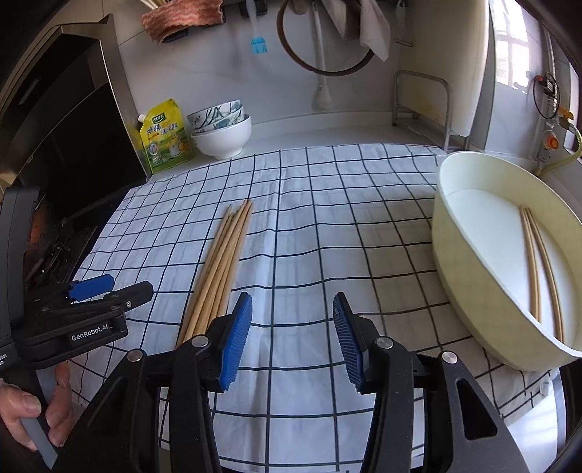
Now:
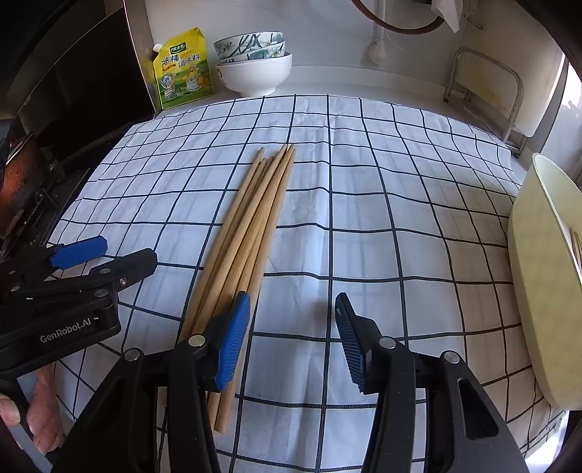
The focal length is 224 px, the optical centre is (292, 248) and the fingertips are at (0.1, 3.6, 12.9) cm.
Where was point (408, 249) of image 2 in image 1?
[330, 261]
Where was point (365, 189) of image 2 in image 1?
[301, 224]
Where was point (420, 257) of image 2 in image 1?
[340, 264]
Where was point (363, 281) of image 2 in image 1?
[296, 286]
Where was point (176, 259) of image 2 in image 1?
[175, 288]
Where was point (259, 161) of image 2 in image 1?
[228, 215]
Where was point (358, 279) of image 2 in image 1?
[292, 286]
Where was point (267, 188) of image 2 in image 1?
[232, 234]
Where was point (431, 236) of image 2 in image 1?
[353, 248]
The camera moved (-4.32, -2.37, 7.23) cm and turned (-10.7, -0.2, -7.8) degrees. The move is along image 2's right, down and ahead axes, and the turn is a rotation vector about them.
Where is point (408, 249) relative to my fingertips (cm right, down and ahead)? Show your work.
In image 1: (330, 261)
Lens distortion: too large to triangulate
Depth by eye ≈ 14.4 cm
Right of the camera ≈ 8.2 cm
Down from the camera ≈ 0.1 cm
From the fingertips = (right, down, depth) - fingertips = (8.2, 0.1, 14.4) - (0.1, 3.6, 12.9) = (8.1, -3.5, 1.5) cm
Between the fingers? no
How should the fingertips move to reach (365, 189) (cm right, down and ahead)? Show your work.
In image 1: (301, 224)
Lens distortion: small
Corrected for the turn = (301, 224) rotated by (10.7, 0.2, 7.8) degrees = (308, 182)
Parallax in x = 308 - 365 = -57 px
Pixels from centre = 308 - 292 = 16 px
Depth = (focal length * move right - pixels from centre * move ahead) / parallax = (224 * (-4.32) - 16 * 7.23) / (-57) = (-967.68 - 115.68) / (-57) = -1083.36 / (-57) = 19.0 cm
Right of the camera ≈ 6.5 cm
Down from the camera ≈ -5.3 cm
From the fingertips = (right, down, depth) - fingertips = (6.5, -5.3, 19.0) - (0.1, 3.6, 12.9) = (6.4, -8.9, 6.1) cm
Between the fingers? no
